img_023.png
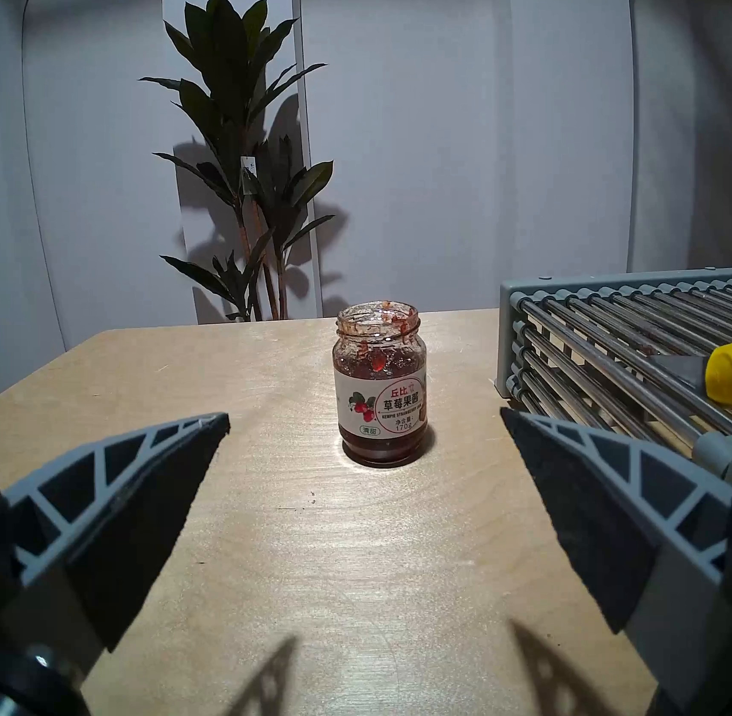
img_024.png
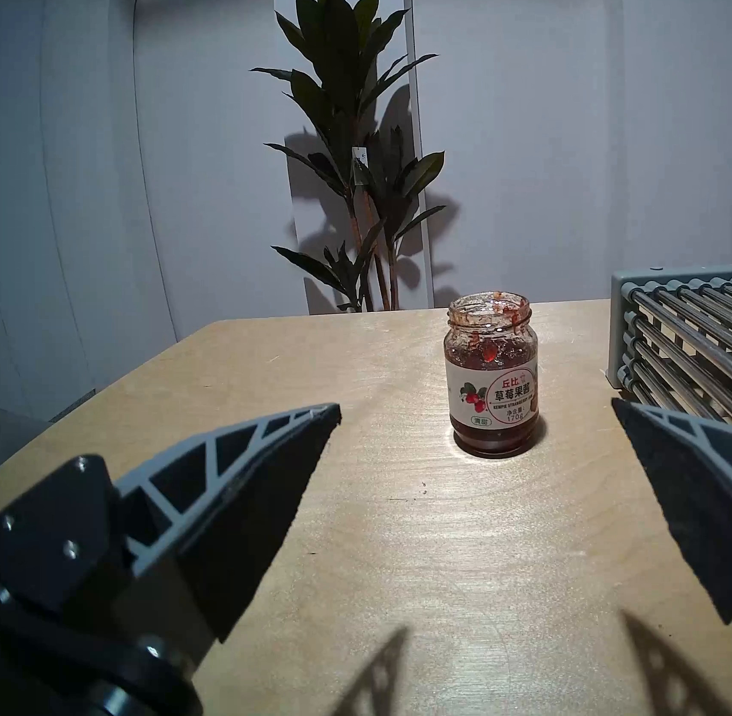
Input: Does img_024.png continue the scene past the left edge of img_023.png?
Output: Yes.
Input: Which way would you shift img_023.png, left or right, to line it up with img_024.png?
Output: Right.
